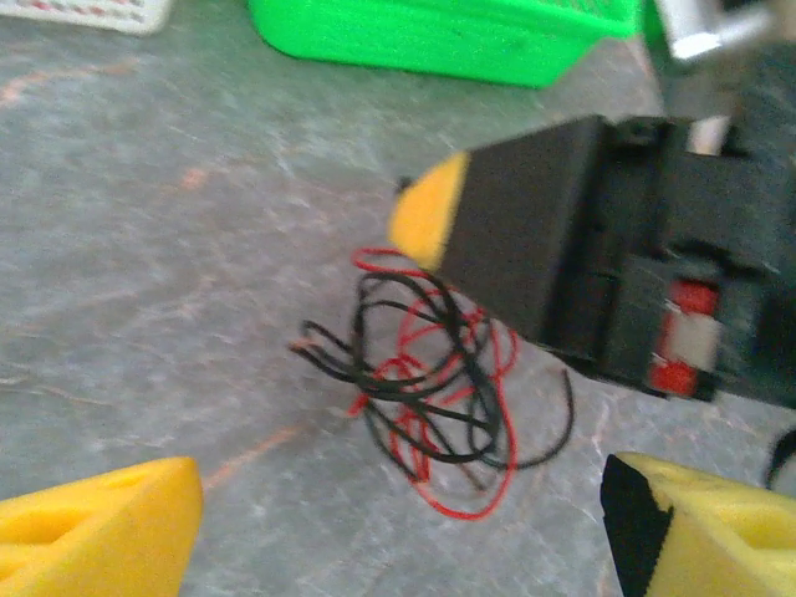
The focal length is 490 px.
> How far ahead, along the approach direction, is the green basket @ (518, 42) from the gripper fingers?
16 in.
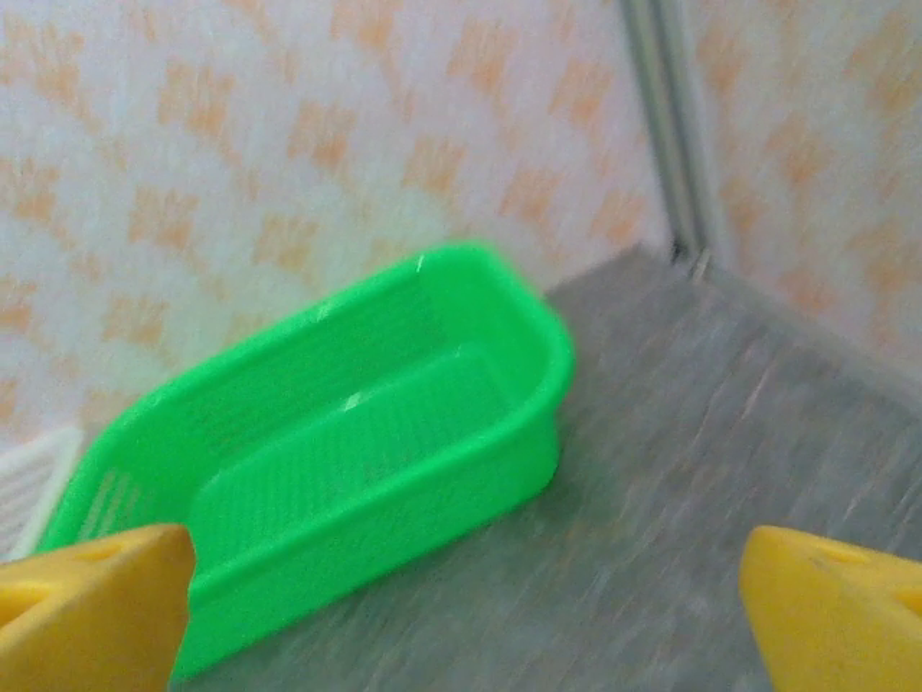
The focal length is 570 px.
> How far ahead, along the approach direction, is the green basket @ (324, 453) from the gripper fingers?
13 in.
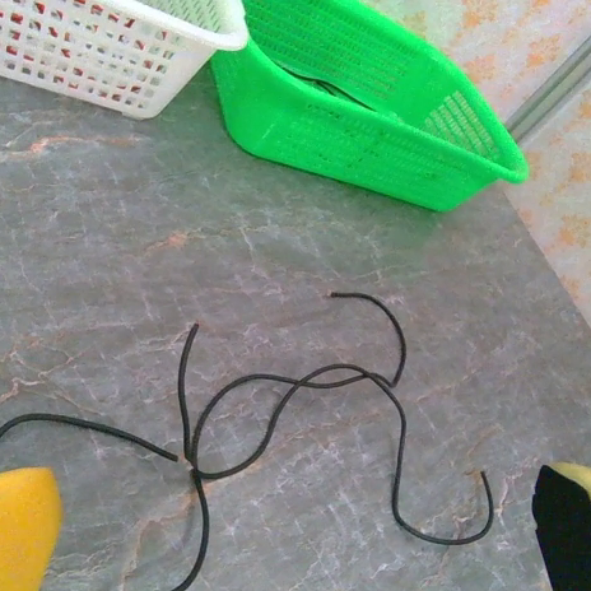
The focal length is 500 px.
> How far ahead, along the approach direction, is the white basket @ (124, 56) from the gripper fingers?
12 in.
